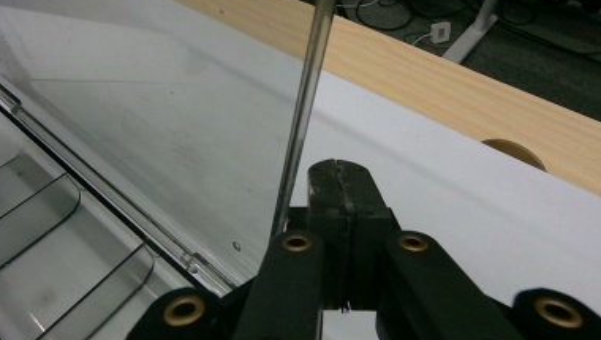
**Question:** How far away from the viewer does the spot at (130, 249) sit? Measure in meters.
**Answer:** 0.167 m

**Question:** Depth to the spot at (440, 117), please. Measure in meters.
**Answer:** 0.252 m

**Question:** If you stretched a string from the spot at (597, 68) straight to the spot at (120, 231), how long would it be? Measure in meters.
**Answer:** 1.651 m

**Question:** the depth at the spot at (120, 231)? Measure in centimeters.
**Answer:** 17.3 cm

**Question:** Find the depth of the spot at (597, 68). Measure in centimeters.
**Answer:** 124.4 cm

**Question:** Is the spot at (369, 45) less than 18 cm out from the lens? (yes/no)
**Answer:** no

